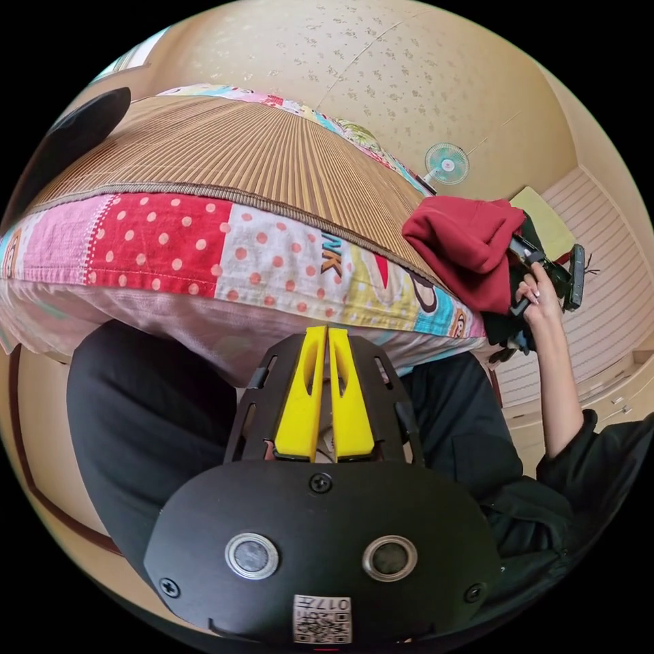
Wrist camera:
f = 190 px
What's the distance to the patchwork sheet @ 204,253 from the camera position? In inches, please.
5.2

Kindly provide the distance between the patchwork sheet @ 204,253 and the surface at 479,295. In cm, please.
47.7

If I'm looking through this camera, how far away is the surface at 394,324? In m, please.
0.273

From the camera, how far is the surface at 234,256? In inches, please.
5.8

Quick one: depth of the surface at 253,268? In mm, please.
157

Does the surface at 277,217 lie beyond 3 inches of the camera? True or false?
true

